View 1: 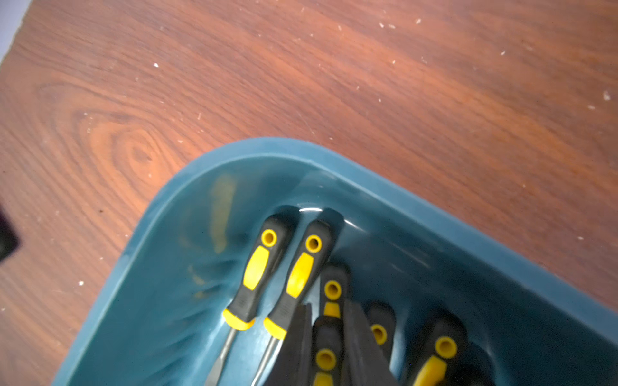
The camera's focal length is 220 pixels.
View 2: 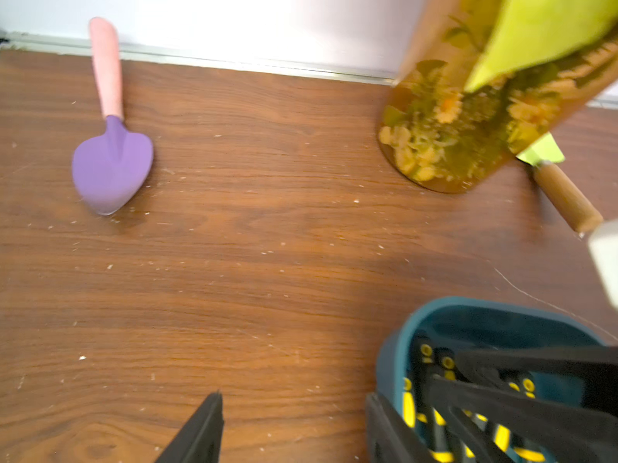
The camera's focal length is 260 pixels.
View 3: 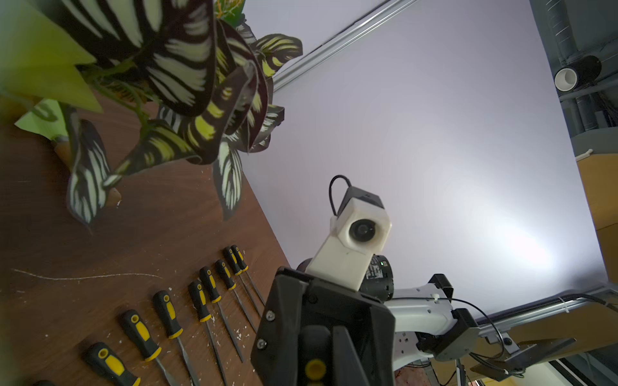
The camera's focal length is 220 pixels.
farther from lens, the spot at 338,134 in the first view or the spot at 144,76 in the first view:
spot at 144,76 in the first view
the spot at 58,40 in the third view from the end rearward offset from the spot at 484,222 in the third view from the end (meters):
0.078
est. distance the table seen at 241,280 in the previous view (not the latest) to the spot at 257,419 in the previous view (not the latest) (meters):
0.103
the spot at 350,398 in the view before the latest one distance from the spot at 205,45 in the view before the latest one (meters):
0.414
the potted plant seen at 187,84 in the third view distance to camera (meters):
0.094
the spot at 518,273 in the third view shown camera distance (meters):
0.797
